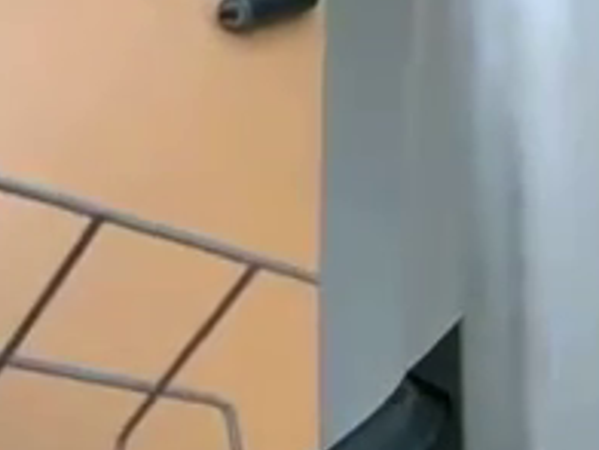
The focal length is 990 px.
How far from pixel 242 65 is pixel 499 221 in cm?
76.5

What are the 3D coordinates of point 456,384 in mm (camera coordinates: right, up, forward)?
(12, -12, 74)

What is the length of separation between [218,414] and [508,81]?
0.460 meters

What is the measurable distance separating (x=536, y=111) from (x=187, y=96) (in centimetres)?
68.6

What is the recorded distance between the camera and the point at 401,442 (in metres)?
0.067

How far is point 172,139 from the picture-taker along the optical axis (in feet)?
2.254

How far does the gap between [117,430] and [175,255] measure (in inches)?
5.39

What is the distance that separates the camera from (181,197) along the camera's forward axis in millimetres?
639

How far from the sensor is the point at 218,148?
70.8cm

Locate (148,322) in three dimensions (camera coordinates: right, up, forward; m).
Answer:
(-0.074, -0.049, 0.542)

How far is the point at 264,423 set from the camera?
0.525 meters

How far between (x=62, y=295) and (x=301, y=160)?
271 millimetres

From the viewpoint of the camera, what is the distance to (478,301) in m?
0.067

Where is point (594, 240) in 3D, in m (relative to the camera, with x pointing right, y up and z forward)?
(0.020, -0.001, 0.065)

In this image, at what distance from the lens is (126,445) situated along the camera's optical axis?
1.547ft

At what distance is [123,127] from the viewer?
0.666 meters

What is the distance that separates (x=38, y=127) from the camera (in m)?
0.618
